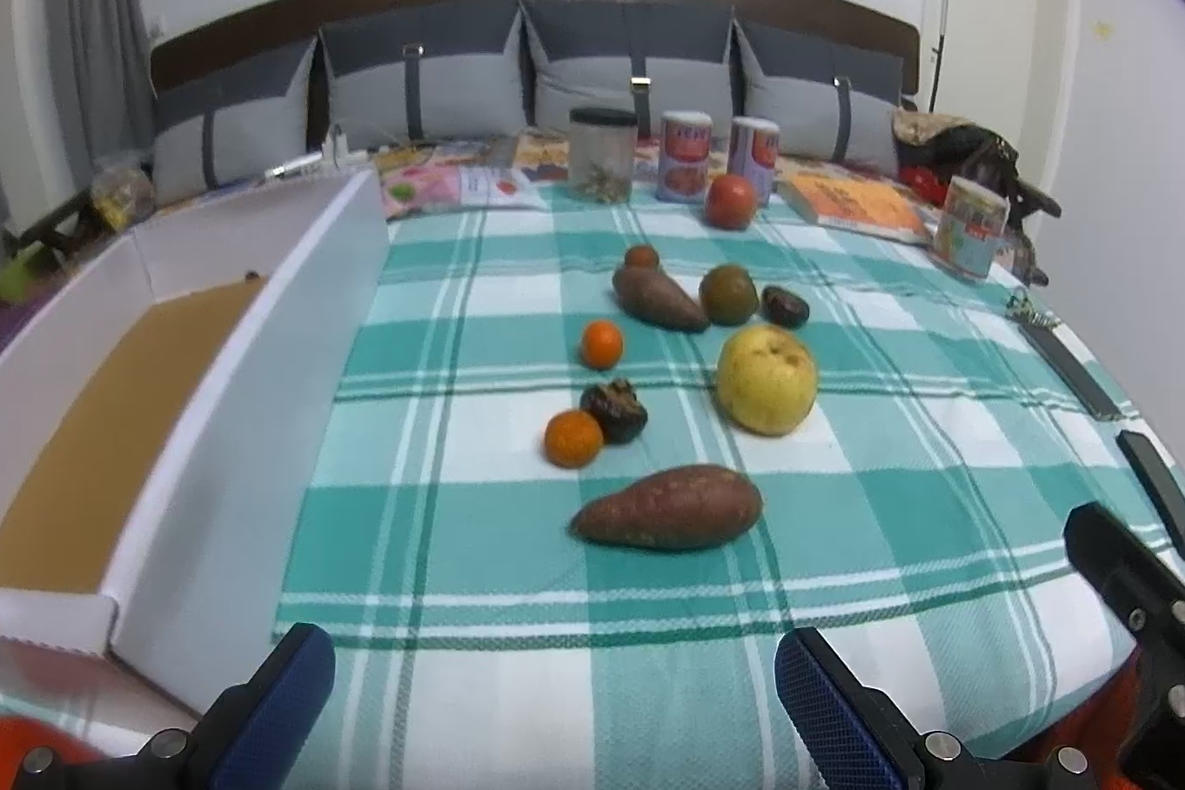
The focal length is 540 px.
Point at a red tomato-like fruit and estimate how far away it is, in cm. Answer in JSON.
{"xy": [731, 200], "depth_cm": 51.5}
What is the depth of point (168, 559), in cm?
14.9
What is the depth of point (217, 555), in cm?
18.4
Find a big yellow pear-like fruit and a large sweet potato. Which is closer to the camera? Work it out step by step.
Big yellow pear-like fruit: pixel (766, 380), depth ≈ 28.6 cm
Large sweet potato: pixel (666, 508), depth ≈ 23.8 cm
Depths: 23.8 < 28.6
Closer to the camera: large sweet potato
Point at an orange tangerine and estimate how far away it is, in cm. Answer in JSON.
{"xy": [572, 438], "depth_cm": 28.4}
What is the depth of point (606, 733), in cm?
19.6
